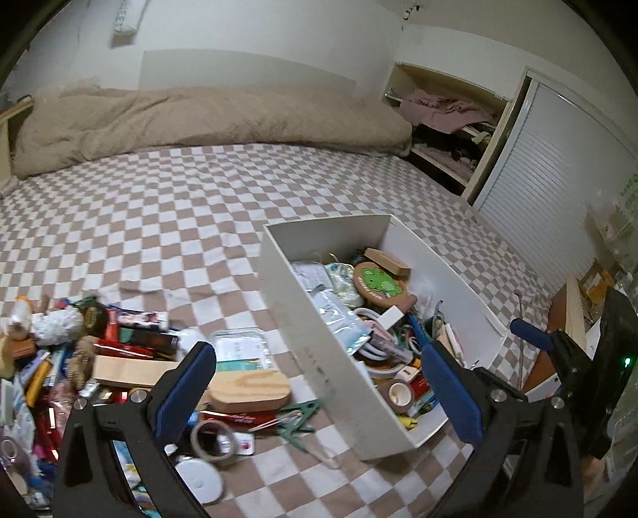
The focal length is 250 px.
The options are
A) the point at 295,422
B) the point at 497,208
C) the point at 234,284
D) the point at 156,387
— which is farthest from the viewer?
the point at 497,208

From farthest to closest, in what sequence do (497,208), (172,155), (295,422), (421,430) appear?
(497,208)
(172,155)
(295,422)
(421,430)

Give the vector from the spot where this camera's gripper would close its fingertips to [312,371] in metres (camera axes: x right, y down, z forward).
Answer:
(-0.004, 0.079, 0.141)

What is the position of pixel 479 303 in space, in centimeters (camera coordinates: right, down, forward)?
(25.5, 4.6, 32.0)

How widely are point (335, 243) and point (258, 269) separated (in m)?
0.136

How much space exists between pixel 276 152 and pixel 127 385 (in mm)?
862

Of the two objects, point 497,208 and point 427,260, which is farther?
point 497,208

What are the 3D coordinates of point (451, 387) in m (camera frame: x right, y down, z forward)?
(0.052, 0.043, 0.076)

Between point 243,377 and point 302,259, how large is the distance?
8.33 inches

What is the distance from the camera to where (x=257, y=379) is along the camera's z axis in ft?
0.795

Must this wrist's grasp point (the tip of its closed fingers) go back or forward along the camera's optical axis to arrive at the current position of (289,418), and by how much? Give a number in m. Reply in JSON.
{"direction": "forward", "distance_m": 0.108}

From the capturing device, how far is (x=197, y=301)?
1.061 ft

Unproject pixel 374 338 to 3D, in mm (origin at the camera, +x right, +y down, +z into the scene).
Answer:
(73, 80, 293)

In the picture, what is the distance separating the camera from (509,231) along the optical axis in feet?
2.789

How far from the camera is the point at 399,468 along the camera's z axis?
213mm

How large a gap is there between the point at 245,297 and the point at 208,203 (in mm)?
278

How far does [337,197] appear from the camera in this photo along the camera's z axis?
0.678 m

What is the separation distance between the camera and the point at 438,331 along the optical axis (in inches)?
13.18

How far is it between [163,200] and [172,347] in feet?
1.256

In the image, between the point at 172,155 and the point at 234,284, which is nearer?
the point at 234,284

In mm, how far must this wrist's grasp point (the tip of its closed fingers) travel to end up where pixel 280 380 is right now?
152

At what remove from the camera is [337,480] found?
19.7 centimetres

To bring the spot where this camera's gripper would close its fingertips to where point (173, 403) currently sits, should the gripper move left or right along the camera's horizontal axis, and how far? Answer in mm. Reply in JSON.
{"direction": "left", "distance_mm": 50}

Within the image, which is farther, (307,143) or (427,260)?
(307,143)

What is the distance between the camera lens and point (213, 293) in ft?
1.105

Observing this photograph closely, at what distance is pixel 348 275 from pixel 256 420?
0.262 m

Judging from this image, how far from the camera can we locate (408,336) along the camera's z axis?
315mm
